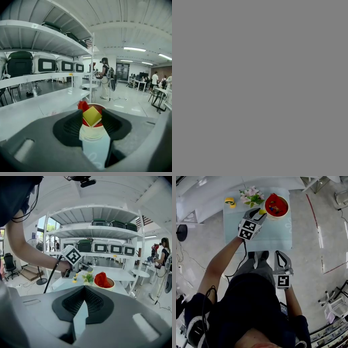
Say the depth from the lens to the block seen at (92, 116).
0.3ft
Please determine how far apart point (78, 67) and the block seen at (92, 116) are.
3.1ft
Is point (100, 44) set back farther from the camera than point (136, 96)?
yes
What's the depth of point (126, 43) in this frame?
5.8ft
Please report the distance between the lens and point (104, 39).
6.4ft
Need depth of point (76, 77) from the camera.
4.6ft
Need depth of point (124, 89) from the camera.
10.2ft
